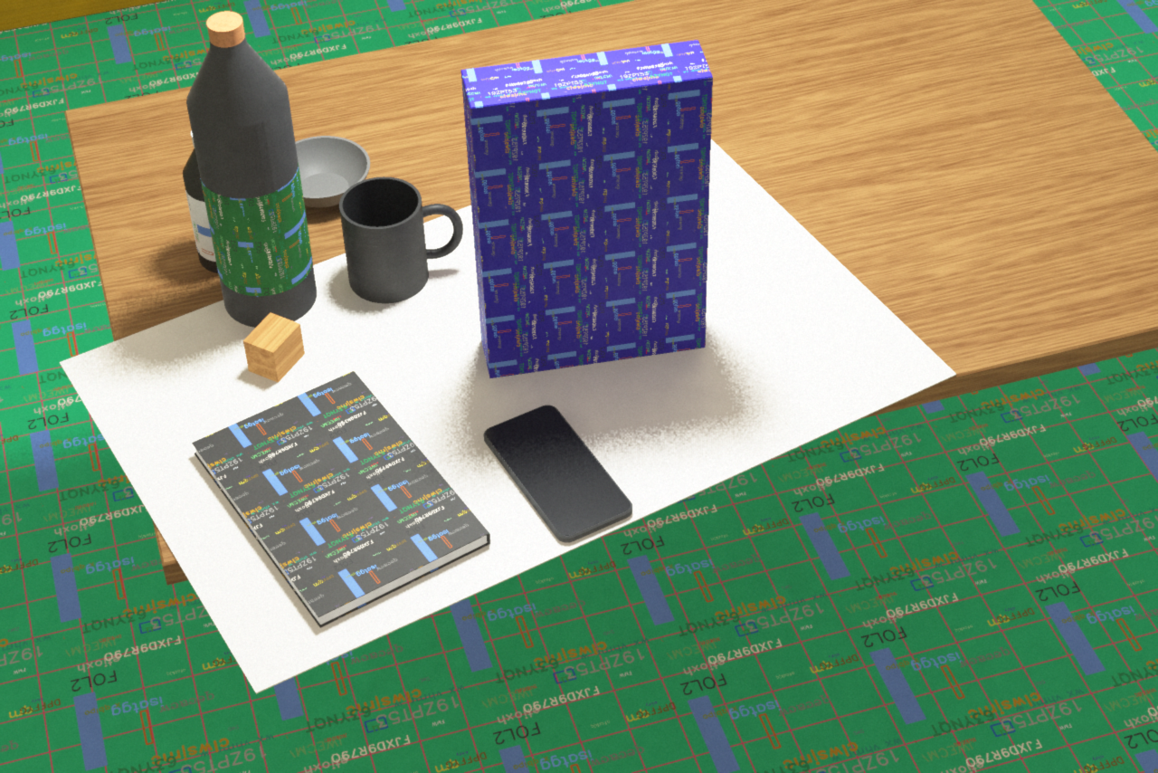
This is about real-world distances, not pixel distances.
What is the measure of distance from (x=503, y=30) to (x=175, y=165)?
39.9cm

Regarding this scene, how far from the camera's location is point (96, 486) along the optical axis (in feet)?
9.071

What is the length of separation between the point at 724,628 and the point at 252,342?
0.902m

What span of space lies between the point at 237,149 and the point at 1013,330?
2.369ft

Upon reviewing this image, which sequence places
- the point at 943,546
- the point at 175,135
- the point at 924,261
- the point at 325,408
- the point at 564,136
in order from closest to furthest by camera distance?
1. the point at 564,136
2. the point at 325,408
3. the point at 924,261
4. the point at 175,135
5. the point at 943,546

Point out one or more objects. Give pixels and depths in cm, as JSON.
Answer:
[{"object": "bowl", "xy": [329, 168], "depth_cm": 210.9}, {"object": "bottle", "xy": [251, 179], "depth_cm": 182.6}]

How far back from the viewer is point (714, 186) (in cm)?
208.4

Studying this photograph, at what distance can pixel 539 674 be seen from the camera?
8.284ft

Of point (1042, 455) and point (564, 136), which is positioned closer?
point (564, 136)

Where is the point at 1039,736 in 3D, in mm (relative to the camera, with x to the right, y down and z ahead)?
(539, 409, 2444)

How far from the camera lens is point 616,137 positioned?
1.728 m

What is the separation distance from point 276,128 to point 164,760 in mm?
946

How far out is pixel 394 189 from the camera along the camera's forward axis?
6.445ft

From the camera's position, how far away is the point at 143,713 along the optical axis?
8.190ft

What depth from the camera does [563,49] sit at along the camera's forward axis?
2.259 metres

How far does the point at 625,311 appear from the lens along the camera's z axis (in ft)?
6.121

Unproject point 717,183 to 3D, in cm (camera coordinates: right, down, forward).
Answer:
(13.9, -20.3, 208.7)

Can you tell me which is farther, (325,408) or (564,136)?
(325,408)
